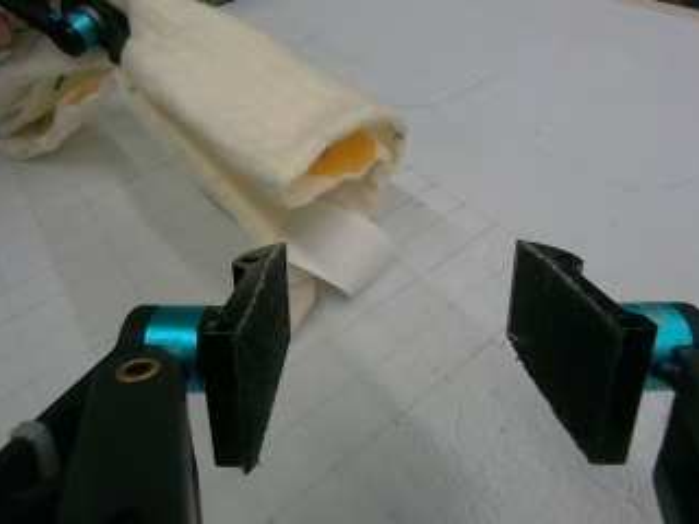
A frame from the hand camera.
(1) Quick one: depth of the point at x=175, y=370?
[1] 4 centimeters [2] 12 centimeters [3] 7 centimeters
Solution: 3
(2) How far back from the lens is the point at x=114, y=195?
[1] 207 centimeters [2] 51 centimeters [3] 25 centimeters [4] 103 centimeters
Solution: 3
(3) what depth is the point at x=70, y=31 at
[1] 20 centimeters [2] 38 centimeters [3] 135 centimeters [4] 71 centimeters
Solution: 1
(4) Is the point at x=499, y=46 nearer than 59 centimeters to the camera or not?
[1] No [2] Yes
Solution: 2
